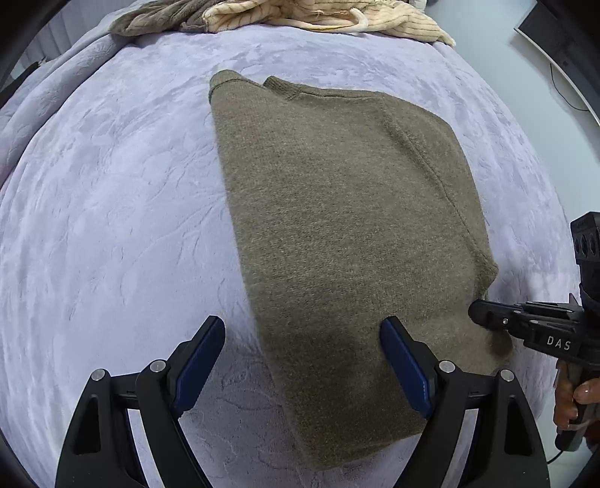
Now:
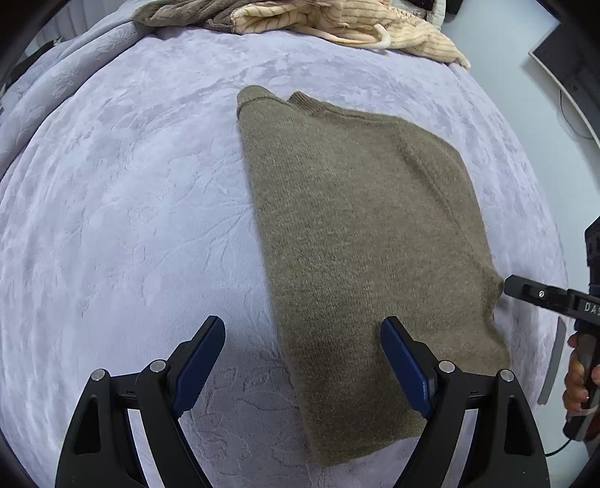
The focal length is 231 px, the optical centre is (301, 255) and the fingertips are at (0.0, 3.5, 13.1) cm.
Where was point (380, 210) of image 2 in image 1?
[363, 186]
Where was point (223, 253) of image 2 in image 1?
[195, 245]
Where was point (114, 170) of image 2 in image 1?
[94, 176]
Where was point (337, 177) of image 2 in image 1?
[313, 151]
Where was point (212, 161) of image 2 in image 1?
[184, 155]
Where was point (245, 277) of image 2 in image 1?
[218, 268]
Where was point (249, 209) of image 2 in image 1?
[221, 198]
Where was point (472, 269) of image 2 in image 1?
[466, 252]
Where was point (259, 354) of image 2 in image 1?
[236, 349]
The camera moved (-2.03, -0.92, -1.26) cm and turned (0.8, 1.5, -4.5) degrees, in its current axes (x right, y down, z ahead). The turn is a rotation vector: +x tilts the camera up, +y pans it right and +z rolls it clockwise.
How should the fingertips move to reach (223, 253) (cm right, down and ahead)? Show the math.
Same point in image 1: (195, 245)
Lens distortion: too large to triangulate
Estimated depth ≈ 15.9 cm
Right of the camera ≈ -5.6 cm
Down from the camera ≈ -0.1 cm
Offset = (right, down, depth) − fingertips = (-5.6, -0.1, 15.9) − (0.0, 3.5, 13.1) = (-5.6, -3.6, 2.8) cm
Is that point where the fingertips would close? no
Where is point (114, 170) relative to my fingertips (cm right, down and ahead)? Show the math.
Same point in image 1: (94, 176)
Lens distortion: too large to triangulate
Estimated depth ≈ 15.2 cm
Right of the camera ≈ -17.5 cm
Down from the camera ≈ -8.0 cm
Offset = (right, down, depth) − fingertips = (-17.5, -8.0, 15.2) − (0.0, 3.5, 13.1) = (-17.5, -11.5, 2.1) cm
Is that point where the fingertips would close? no
